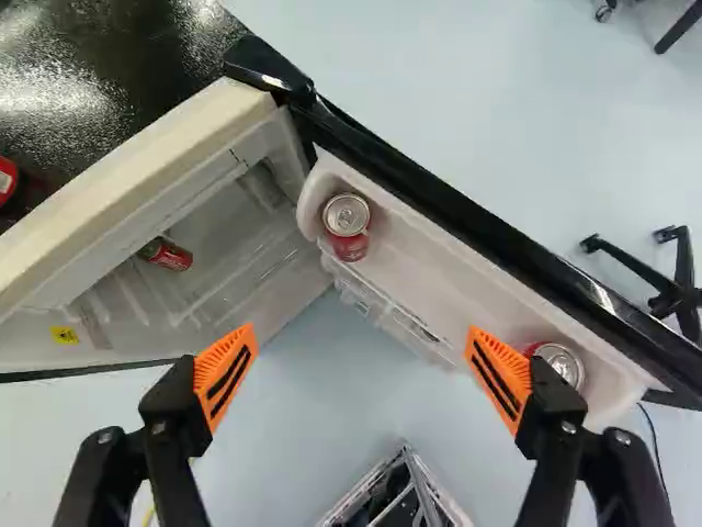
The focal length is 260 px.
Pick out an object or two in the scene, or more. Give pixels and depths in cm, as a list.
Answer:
- hinge (269, 68): 24.3 cm
- door shelf (455, 294): 35.7 cm
- can (348, 215): 30.1 cm

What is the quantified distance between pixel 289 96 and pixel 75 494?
29.4cm

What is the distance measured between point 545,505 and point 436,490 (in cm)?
93.9

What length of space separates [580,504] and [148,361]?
132.7cm

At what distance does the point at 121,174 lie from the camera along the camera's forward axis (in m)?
0.23

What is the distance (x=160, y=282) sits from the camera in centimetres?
64.8

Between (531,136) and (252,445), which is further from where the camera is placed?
(531,136)

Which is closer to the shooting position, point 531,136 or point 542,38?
point 531,136

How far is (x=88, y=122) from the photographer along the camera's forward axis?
25.0cm

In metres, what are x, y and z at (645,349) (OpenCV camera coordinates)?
(0.221, 0.058, 0.196)

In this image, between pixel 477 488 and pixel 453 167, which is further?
pixel 453 167

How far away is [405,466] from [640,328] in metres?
0.81

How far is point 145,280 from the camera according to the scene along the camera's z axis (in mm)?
616

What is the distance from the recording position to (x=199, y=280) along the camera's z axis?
2.185 feet

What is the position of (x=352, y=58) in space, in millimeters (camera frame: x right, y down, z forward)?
(-41, -1098, 1310)

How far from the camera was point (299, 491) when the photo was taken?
2.796 feet

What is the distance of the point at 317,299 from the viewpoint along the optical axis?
1.01 meters

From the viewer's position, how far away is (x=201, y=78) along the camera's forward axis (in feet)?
0.85
